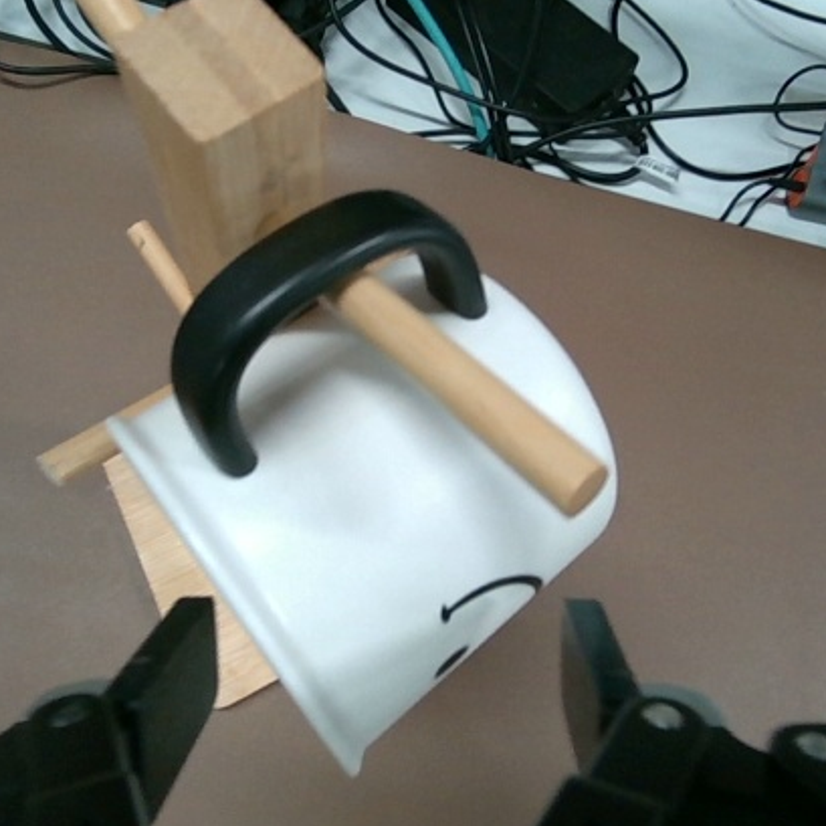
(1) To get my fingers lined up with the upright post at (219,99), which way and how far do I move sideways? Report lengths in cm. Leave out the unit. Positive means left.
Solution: 2.4
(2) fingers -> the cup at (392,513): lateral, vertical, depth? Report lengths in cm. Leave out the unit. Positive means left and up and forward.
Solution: -0.2, 3.5, -1.5
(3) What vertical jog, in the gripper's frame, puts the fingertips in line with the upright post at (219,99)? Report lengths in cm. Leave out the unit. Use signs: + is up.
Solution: 10.6
